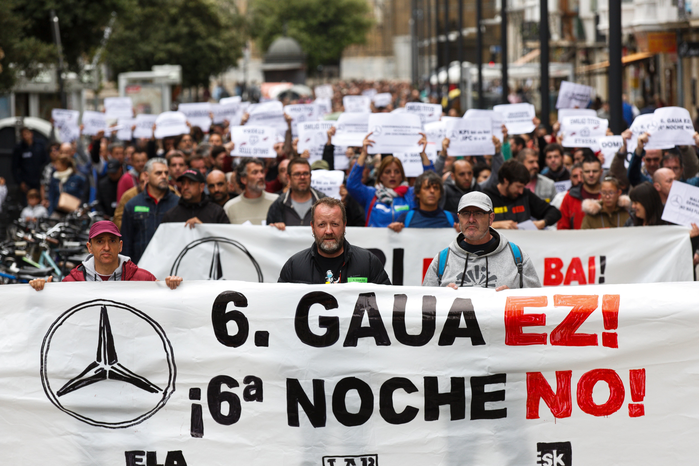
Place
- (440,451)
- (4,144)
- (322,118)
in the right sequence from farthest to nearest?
(4,144) > (322,118) > (440,451)

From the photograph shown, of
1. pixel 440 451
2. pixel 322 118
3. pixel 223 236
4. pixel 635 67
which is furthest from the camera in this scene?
pixel 635 67

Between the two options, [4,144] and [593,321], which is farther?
[4,144]

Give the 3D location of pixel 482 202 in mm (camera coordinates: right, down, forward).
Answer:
(687, -156, 10687)

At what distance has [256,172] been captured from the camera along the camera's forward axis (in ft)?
55.1

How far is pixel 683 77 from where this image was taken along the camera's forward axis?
53.3m

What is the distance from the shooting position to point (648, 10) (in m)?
50.6

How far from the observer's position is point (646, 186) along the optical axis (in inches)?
586

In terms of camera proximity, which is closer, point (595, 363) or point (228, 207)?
point (595, 363)

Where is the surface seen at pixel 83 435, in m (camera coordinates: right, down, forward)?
(-1.33, 1.01, 10.29)

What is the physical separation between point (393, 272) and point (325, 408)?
5.64 metres

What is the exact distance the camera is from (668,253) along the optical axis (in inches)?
590

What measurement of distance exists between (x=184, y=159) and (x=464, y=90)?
4245 cm

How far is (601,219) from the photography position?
16.3 metres

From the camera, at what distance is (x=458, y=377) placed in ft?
33.7

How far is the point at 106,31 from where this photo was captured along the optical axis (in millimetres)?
57000

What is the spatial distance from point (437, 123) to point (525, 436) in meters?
13.7

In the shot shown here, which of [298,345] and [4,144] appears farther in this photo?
[4,144]

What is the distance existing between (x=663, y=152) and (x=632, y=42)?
1739 inches

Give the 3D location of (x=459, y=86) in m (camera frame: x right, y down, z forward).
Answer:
(4.10, -5.44, 76.87)

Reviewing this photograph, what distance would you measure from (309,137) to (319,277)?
1262 centimetres

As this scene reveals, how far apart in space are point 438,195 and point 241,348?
4.60 meters

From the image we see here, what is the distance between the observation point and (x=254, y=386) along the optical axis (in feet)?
34.1
